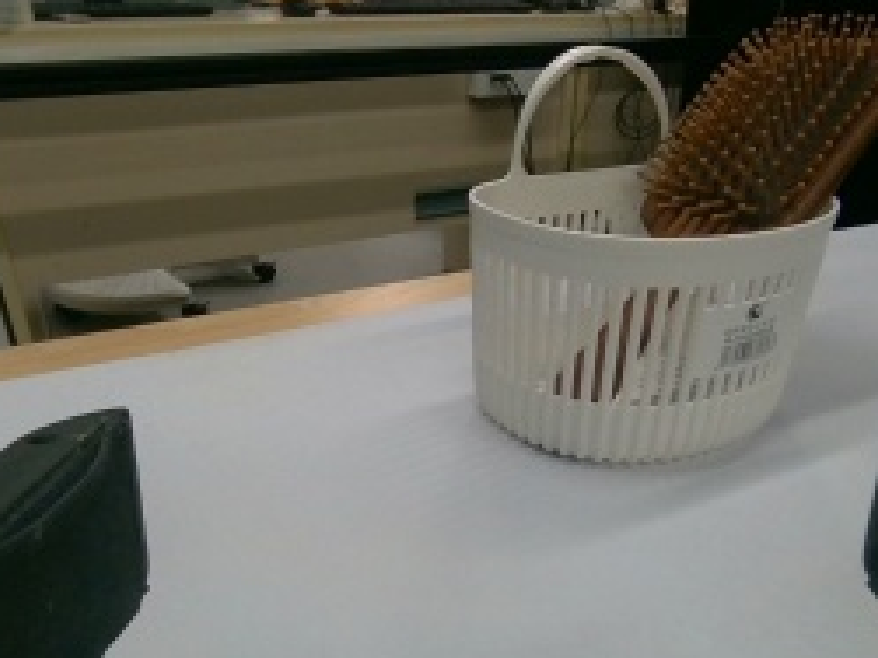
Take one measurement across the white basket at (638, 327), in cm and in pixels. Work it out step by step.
Real size ~ 15.2 cm
Edges: (477, 188), (785, 369)
Size in pixels = sqrt((785 - 477)**2 + (369 - 188)**2) = 357 px
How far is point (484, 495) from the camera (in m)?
0.30
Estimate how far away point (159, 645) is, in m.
0.23
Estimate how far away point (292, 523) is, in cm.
28.8
